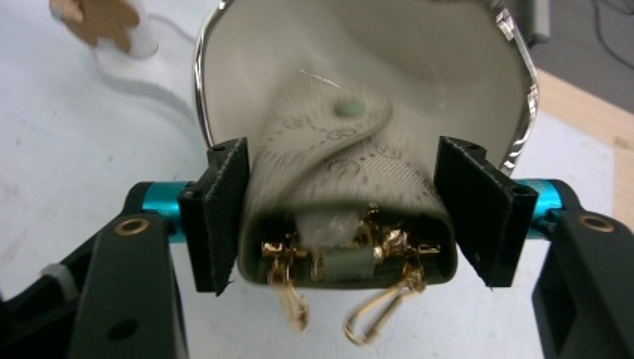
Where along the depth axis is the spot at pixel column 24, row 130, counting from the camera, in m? Approx. 0.182 metres.
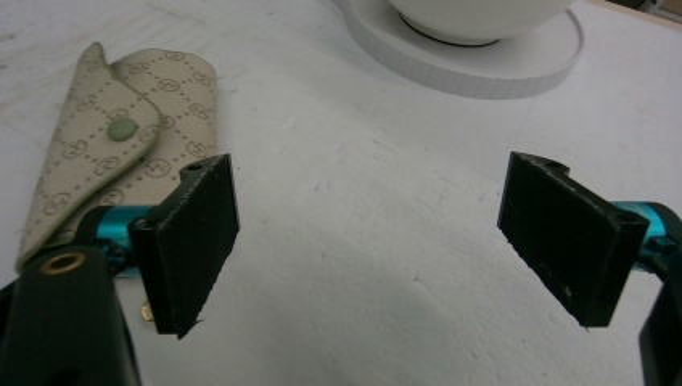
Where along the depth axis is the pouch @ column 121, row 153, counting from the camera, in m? Approx. 0.123 metres.
